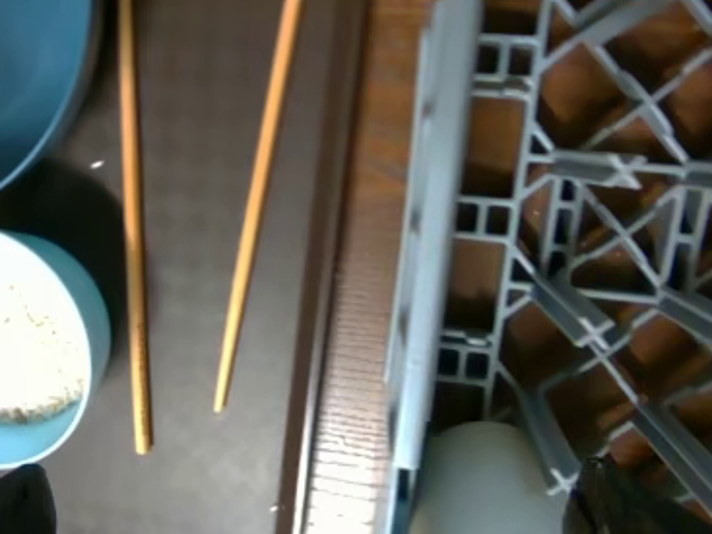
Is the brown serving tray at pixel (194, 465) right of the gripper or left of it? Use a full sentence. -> Aligning the TCP with the brown serving tray at pixel (194, 465) requires a shift to the left.
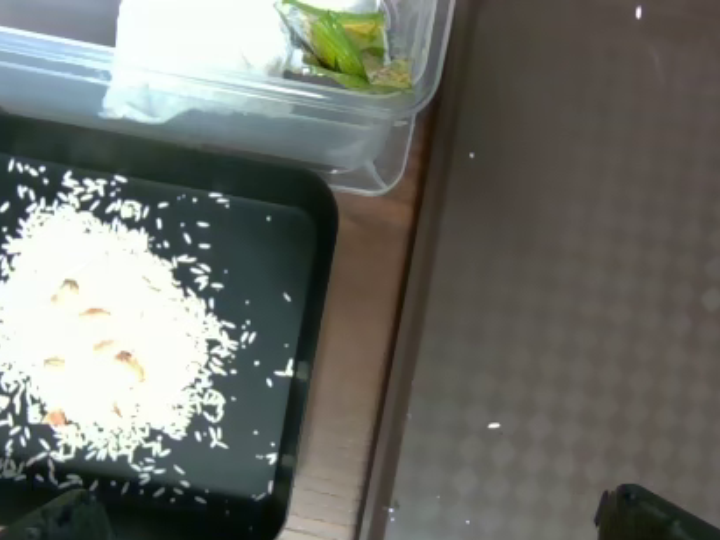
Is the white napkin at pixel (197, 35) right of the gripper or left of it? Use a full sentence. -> Aligning the TCP with the white napkin at pixel (197, 35) requires a shift to the left.
